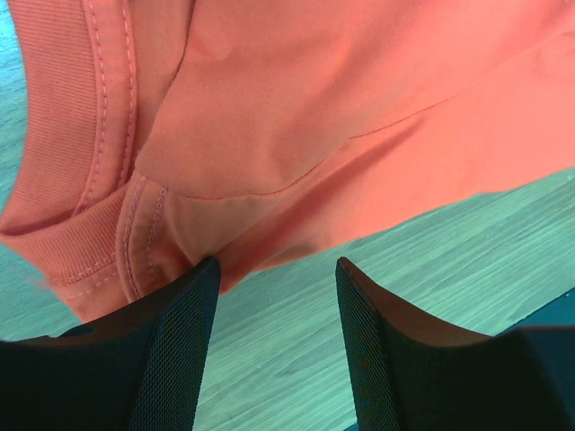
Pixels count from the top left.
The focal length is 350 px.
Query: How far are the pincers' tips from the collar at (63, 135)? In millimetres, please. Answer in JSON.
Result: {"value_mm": 88}
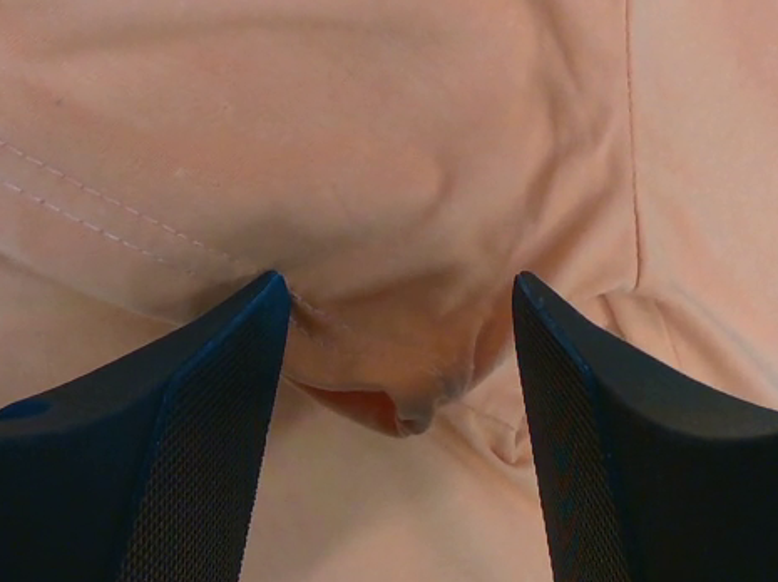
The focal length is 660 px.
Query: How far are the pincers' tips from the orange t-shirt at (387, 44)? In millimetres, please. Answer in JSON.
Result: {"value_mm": 54}
